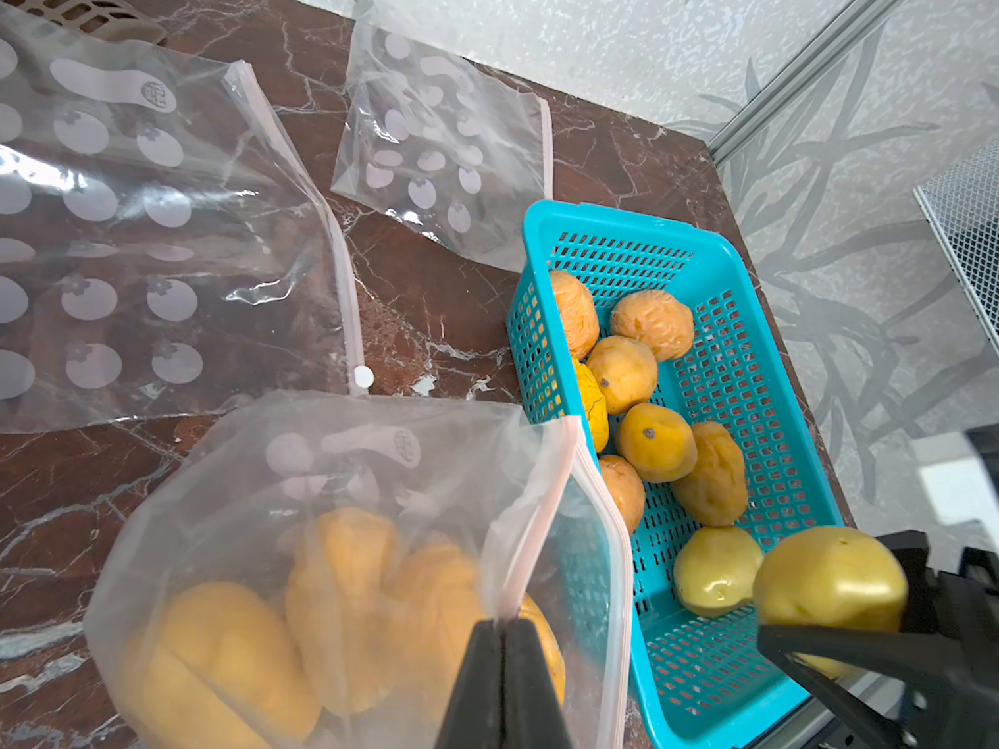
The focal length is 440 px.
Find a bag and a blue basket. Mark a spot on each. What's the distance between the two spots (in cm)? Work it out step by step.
Bag: pixel (114, 242), depth ≈ 27.4 cm
Blue basket: pixel (720, 697), depth ≈ 28.6 cm
Offset in the image plane ≈ 46.9 cm
Depth offset = 28.6 - 27.4 = 1.2 cm
Straight-line distance = √(offset in the image plane² + depth offset²) = √(46.9² + 1.2²) = 46.9 cm
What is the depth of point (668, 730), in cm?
24.3
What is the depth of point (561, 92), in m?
0.581
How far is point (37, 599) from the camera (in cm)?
21.7
